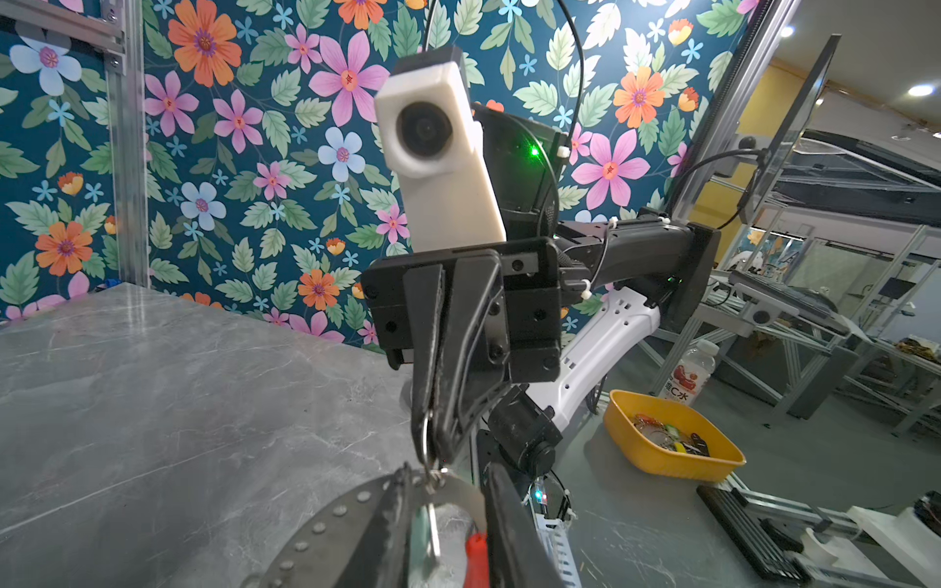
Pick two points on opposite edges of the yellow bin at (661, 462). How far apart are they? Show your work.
Actual size ≈ 26.5 cm
Edges: (605, 424), (743, 455)
Size in pixels = √((743 − 605)² + (455 − 424)²) = 141 px
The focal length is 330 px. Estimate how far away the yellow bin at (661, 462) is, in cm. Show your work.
Depth = focal length × actual size ÷ size in pixels = 330 × 26.5 ÷ 141 = 62.0 cm
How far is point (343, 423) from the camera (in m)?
0.508
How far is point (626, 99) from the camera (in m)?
0.586
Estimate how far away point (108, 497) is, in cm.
33.3
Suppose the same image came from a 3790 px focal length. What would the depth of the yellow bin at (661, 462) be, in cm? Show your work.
Depth = focal length × actual size ÷ size in pixels = 3790 × 26.5 ÷ 141 = 712.3 cm
